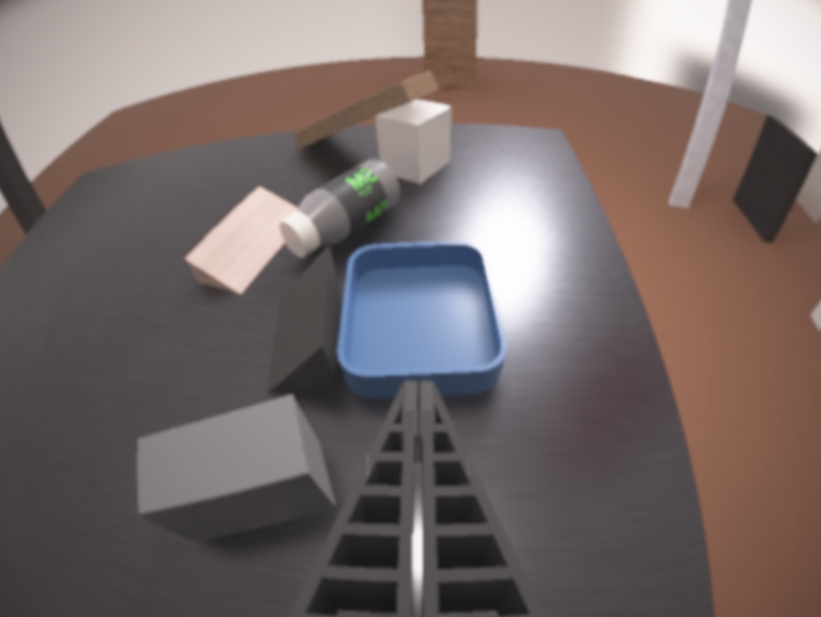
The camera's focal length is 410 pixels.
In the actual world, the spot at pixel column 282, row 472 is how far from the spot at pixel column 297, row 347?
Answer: Approx. 0.09 m
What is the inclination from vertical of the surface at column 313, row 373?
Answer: Approx. 0°
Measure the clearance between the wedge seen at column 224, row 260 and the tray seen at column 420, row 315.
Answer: Approx. 0.08 m
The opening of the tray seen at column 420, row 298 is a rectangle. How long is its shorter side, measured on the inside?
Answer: Approx. 0.08 m
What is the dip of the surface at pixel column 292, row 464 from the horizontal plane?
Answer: Approx. 1°
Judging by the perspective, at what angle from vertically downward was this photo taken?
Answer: Approx. 42°
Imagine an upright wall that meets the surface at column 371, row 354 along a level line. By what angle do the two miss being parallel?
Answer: Approx. 90°
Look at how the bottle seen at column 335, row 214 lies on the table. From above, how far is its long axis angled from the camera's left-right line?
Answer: Approx. 49°
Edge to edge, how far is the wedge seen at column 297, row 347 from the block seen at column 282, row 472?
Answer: Approx. 0.03 m
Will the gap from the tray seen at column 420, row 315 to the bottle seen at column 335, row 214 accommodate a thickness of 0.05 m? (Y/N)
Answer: N
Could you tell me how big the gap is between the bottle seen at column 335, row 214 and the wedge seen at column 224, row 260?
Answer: Approx. 0.02 m
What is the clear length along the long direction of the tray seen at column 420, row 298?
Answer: Approx. 0.10 m
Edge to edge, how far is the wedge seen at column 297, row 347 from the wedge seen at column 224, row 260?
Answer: Approx. 0.03 m
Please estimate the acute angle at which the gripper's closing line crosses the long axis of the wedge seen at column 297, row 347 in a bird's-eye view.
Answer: Approx. 84°
